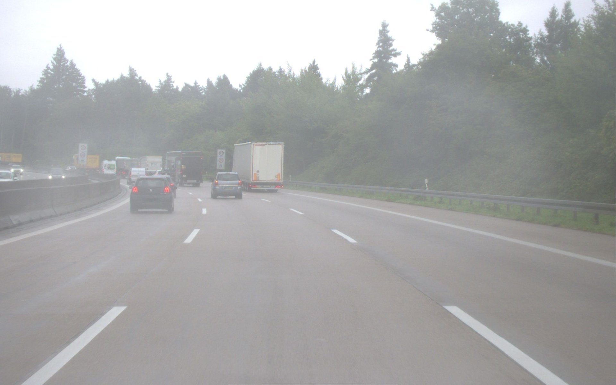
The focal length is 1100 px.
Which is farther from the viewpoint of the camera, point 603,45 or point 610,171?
point 603,45

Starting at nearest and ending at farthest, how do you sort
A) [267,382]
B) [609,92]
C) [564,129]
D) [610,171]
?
1. [267,382]
2. [610,171]
3. [609,92]
4. [564,129]

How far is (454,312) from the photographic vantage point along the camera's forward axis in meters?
12.3

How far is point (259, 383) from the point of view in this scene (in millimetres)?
8052

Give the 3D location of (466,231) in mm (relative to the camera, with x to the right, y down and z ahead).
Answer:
(4295, 1142, 29300)

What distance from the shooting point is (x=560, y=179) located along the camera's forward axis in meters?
50.3

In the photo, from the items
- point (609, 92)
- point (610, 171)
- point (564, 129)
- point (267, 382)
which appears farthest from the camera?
point (564, 129)

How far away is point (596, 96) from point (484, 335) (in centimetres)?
4598

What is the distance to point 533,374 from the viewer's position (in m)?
8.42

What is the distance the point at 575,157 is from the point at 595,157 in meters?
3.54

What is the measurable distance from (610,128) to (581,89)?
115 inches

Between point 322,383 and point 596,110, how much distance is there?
156 ft

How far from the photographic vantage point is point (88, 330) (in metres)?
10.6

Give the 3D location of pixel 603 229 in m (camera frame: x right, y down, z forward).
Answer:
(8.02, 1.09, 29.67)

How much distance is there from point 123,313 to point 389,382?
187 inches

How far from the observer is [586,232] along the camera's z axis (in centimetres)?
2902

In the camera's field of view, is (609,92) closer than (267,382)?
No

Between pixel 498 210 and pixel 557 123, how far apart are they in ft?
68.0

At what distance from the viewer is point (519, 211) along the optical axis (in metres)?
40.4

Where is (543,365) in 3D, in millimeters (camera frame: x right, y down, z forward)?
(1916, 1411, 8843)

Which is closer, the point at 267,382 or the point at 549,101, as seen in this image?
the point at 267,382

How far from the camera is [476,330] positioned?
35.7 feet

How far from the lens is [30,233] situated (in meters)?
27.1
